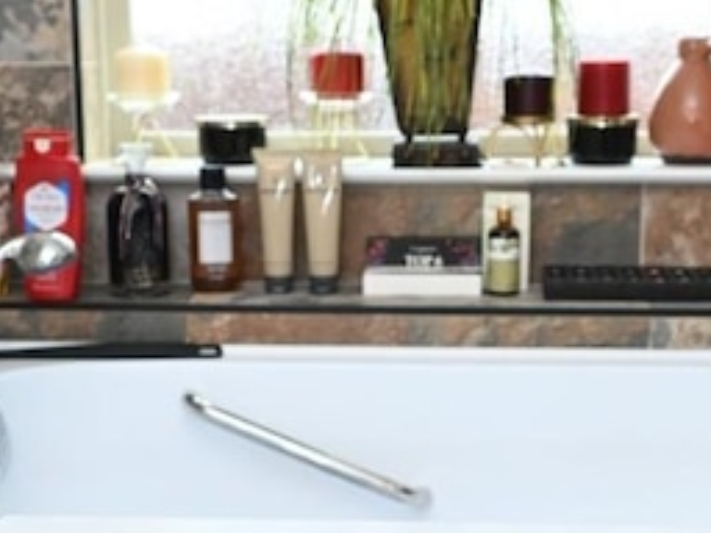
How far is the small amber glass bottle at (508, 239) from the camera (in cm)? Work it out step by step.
Edges: (506, 192), (504, 299)
True size ≈ 14.4 cm
Apparent size = √((506 - 504)² + (299 - 192)²) = 107 px
Focal length ≈ 1860 px
Distance = focal length × true size / apparent size = 1860 × 14.4 / 107 = 250.3 cm
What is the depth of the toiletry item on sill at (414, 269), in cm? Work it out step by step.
Edges: (360, 272), (482, 269)
True size ≈ 16.3 cm
Apparent size = √((482 - 360)² + (272 - 269)²) = 122 px
Distance = focal length × true size / apparent size = 1860 × 16.3 / 122 = 248.5 cm
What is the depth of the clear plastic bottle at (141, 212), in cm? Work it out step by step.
Edges: (133, 147), (138, 293)
True size ≈ 19.9 cm
Apparent size = √((138 - 133)² + (293 - 147)²) = 146 px
Distance = focal length × true size / apparent size = 1860 × 19.9 / 146 = 253.5 cm
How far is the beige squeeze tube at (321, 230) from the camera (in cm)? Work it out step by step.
Edges: (321, 152), (321, 289)
True size ≈ 18.6 cm
Apparent size = 289 - 152 = 137 px
Distance = focal length × true size / apparent size = 1860 × 18.6 / 137 = 252.5 cm
